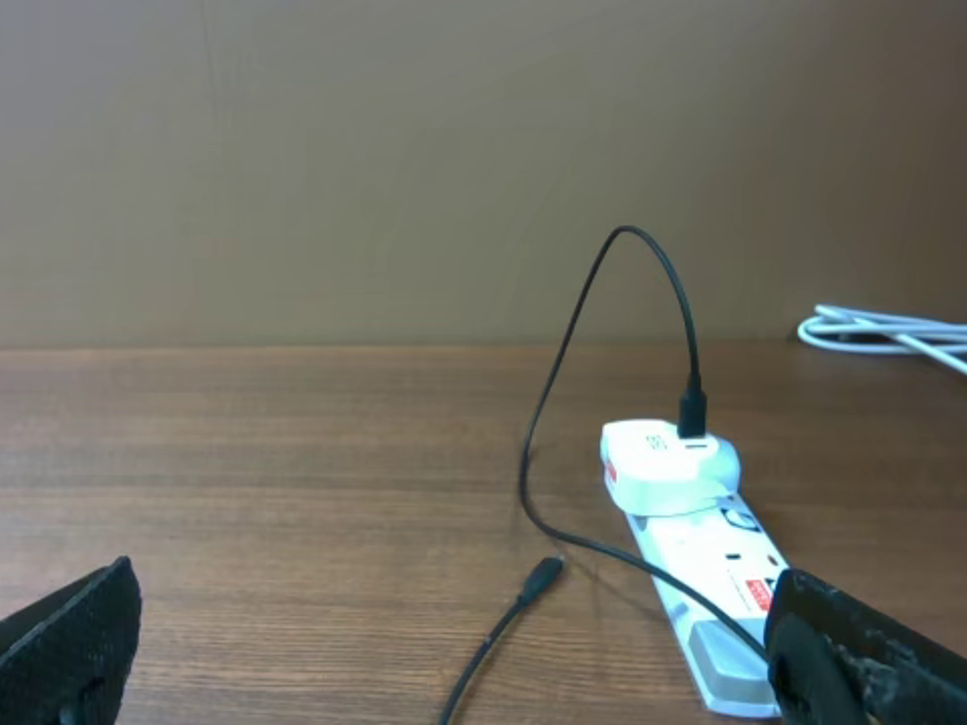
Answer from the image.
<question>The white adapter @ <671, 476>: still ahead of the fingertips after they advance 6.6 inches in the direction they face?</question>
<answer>yes</answer>
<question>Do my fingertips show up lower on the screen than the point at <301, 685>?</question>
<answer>No.</answer>
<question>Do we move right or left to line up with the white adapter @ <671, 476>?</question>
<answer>Confirmed: right.</answer>
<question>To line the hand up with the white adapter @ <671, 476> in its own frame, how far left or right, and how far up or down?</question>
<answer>It's 4.4 inches to the right and 4.9 inches down in the gripper's frame.</answer>
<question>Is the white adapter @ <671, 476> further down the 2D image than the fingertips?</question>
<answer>No.</answer>
